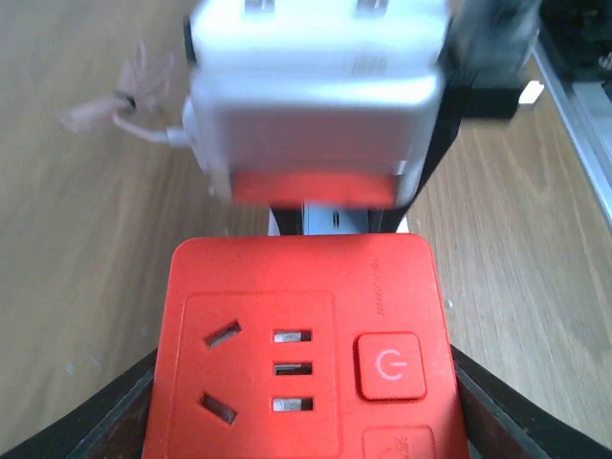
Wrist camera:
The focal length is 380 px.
> Distance from the spot at (465, 188) to the plug at (296, 277)?
Options: 0.304 m | 0.209 m
0.209 m
> Estimate the distance that separates the spot at (52, 335) and the spot at (365, 437).
Options: 0.081 m | 0.220 m | 0.133 m
0.220 m
> How far is the plug at (296, 277) from where the picture was taken?
Options: 0.050 m | 0.030 m | 0.082 m
0.082 m
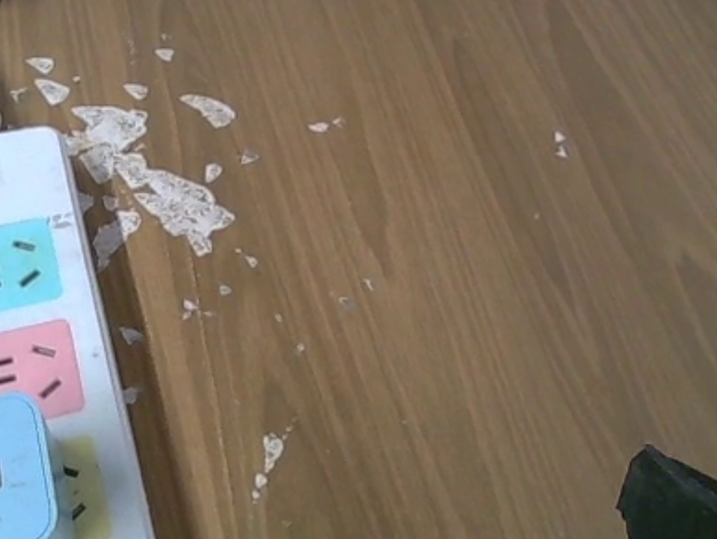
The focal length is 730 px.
> Distance from the spot at (190, 244) to the blue plug at (0, 486)?
Options: 0.077 m | 0.142 m | 0.041 m
0.142 m
> Estimate the distance that separates the spot at (288, 168) and the spot at (454, 60).
Options: 0.052 m | 0.079 m | 0.118 m
0.118 m
> How far is the blue plug at (0, 486) from where the picture was taken?
Options: 0.178 m | 0.119 m | 0.266 m
0.178 m
